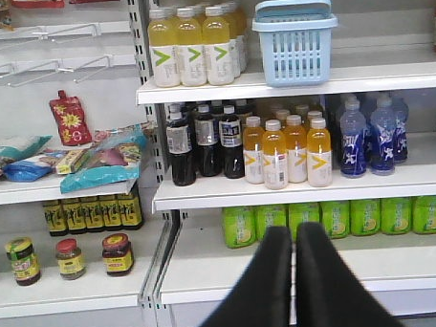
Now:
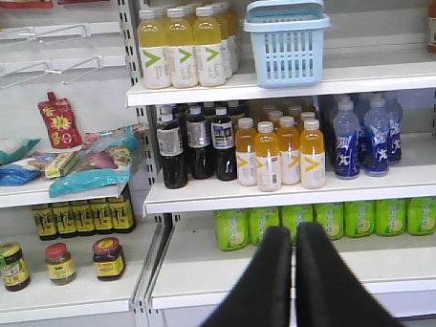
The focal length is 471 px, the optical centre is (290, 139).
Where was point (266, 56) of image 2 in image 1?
[274, 56]
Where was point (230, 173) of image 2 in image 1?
[238, 171]
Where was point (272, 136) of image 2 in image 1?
[279, 134]
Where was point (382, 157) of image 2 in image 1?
[388, 156]
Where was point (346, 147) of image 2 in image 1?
[352, 146]
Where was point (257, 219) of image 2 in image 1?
[264, 216]
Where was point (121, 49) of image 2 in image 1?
[131, 48]
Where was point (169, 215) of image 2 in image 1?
[177, 212]
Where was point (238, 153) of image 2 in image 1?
[246, 151]
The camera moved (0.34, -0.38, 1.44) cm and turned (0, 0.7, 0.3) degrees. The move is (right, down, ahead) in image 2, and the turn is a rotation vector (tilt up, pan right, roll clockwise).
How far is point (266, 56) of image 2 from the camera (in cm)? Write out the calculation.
Match in image 1: (274, 56)
Lens distortion: small
Without the rotation = (274, 56) rotated by (0, -0.7, -0.3) degrees = (268, 56)
Parallax in x = 268 - 266 = 2 px, too small to triangulate
Depth by eye ~ 108.0 cm
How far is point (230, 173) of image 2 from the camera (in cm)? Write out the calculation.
Match in image 1: (238, 171)
Lens distortion: small
Without the rotation = (238, 171) rotated by (0, -0.7, -0.3) degrees = (232, 171)
Parallax in x = 232 - 230 = 2 px, too small to triangulate
Depth by eye ~ 133.0 cm
